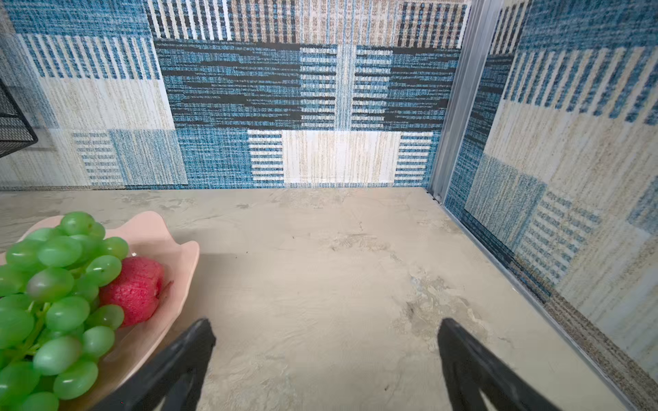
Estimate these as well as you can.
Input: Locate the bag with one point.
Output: I don't see the bag anywhere in the frame.
Input: Relative to the gripper, how far over to the left or right is the fruit bowl at (x=178, y=248)? Answer in a sentence.
Output: With respect to the gripper tips, the lateral displacement of the fruit bowl at (x=178, y=248) is 6.3 inches to the left.
